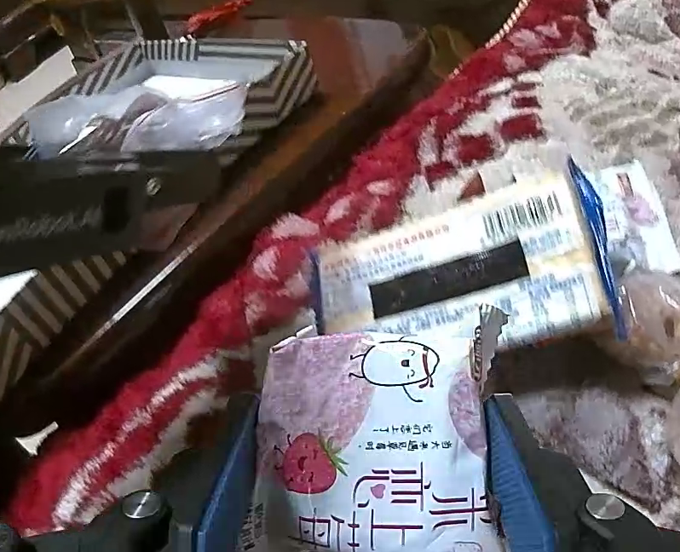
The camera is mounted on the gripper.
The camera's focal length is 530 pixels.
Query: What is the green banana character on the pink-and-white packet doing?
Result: There's no green banana on that packet; the fruit character on it is a red strawberry.
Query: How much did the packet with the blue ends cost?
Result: I can't tell what it cost from this photo.
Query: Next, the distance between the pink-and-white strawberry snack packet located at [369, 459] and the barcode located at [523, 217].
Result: 4.2 inches.
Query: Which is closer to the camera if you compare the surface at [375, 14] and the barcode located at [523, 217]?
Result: The barcode located at [523, 217].
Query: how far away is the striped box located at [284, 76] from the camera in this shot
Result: 12.4 inches.
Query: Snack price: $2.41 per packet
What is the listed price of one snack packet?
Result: The listed price is $2.41 per packet.
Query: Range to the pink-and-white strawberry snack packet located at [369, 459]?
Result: 4.2 inches.
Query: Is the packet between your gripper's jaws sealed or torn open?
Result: It looks sealed, with no tear that I can see.
